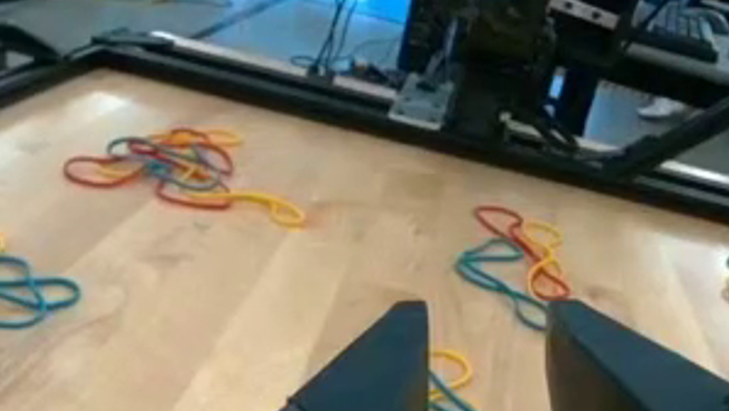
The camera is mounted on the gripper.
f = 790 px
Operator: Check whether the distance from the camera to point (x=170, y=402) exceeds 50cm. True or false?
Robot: False.
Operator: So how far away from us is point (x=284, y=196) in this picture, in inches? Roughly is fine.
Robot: 23in.
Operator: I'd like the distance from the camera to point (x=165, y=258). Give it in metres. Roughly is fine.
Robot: 0.46m.
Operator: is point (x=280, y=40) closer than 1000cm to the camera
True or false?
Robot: True.
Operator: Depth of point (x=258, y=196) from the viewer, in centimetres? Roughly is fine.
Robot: 56cm.
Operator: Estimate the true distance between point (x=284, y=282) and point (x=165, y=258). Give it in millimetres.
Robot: 70mm.
